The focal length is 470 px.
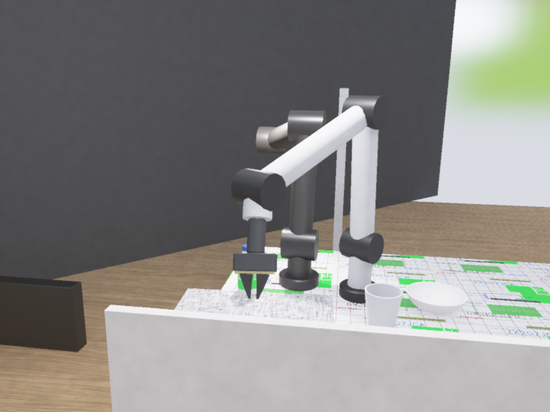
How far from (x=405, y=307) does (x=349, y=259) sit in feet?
0.661

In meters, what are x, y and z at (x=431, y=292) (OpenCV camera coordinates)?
(0.451, 0.249, 1.362)

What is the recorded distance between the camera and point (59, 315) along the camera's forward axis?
2256mm

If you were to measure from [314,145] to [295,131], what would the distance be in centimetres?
26.9

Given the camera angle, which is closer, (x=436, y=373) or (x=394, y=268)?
(x=436, y=373)

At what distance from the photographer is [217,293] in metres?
1.383

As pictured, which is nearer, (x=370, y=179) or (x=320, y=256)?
(x=370, y=179)

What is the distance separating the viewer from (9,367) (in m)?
2.160

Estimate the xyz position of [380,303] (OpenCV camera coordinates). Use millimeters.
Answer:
(252, 233, 1125)

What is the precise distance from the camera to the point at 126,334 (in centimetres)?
73.2

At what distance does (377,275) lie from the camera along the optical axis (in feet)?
5.056

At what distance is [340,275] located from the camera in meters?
1.531

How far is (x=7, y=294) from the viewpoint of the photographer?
2271mm

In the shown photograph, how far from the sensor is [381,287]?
120.3 cm

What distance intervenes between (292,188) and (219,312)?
16.60 inches

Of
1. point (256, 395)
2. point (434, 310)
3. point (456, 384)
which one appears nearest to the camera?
point (456, 384)

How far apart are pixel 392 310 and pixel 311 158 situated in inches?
16.19
